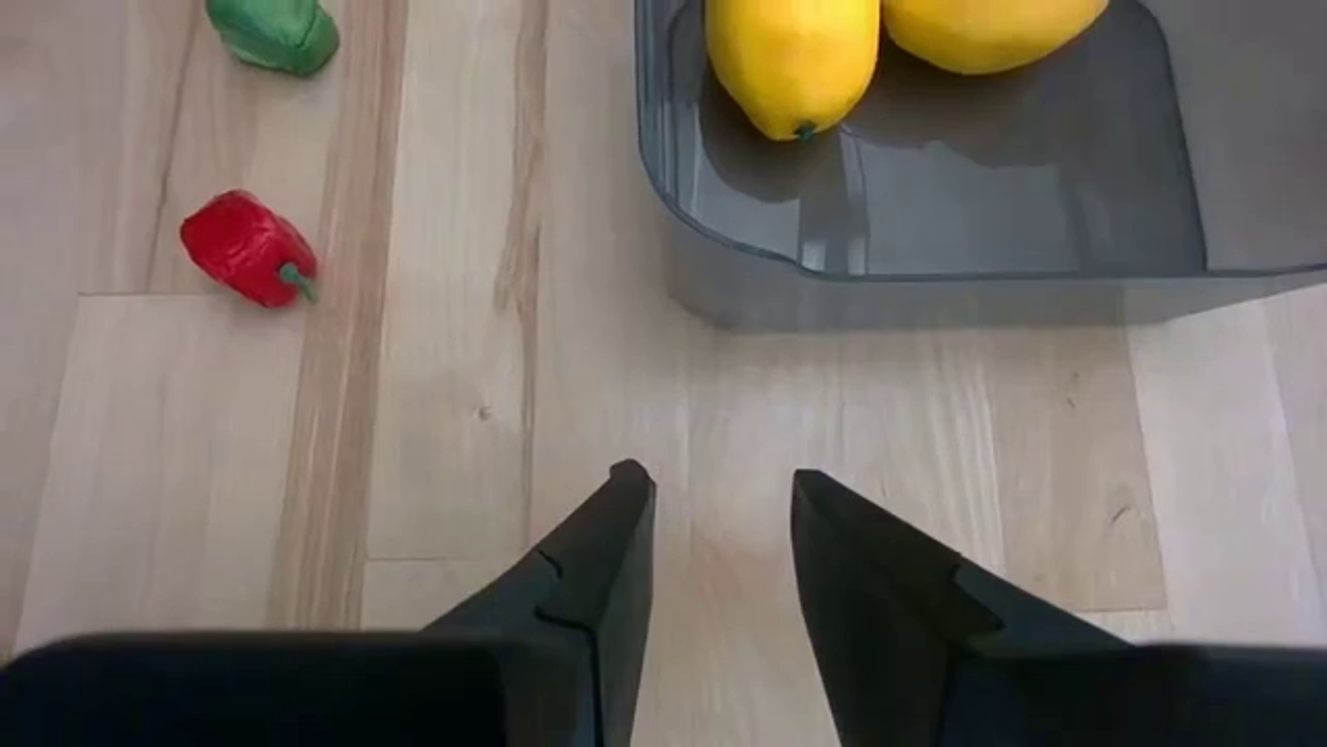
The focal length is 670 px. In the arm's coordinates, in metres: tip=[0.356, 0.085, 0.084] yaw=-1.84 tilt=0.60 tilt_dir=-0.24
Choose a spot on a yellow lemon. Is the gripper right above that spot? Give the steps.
Yellow lemon: at (795, 48)
Going straight down, the gripper lands at: (710, 511)
Gap right in the image ≈ 0.023 m
Gap up in the image ≈ 0.119 m
Image right, in the arm's axes = (cos(yaw), sin(yaw)) = (cos(-1.84), sin(-1.84)) = (-0.266, -0.964)
Image up, in the arm's axes = (-sin(yaw), cos(yaw)) = (0.964, -0.266)
Move = gap right × image right + gap up × image up = 0.023 × (-0.266, -0.964) + 0.119 × (0.964, -0.266) = (0.109, -0.054) m
Goal = tip + move = (0.356, 0.085) + (0.109, -0.054) = (0.465, 0.031) m
Distance to move = √(0.109² + (-0.054)²) = 0.122 m
Lined up (within 0.02 m)? 0.122 ≥ 0.02, so no
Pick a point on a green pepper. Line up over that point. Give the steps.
Green pepper: at (278, 32)
Going straight down, the gripper lands at: (710, 511)
Gap right in the image ≈ -0.133 m
Gap up in the image ≈ 0.145 m
Image right, in the arm's axes = (cos(yaw), sin(yaw)) = (cos(-1.84), sin(-1.84)) = (-0.266, -0.964)
Image up, in the arm's axes = (-sin(yaw), cos(yaw)) = (0.964, -0.266)
Move = gap right × image right + gap up × image up = -0.133 × (-0.266, -0.964) + 0.145 × (0.964, -0.266) = (0.175, 0.090) m
Goal = tip + move = (0.356, 0.085) + (0.175, 0.090) = (0.531, 0.175) m
Distance to move = √(0.175² + 0.090²) = 0.197 m
Lined up already (within 0.02 m)? 0.197 ≥ 0.02, so no
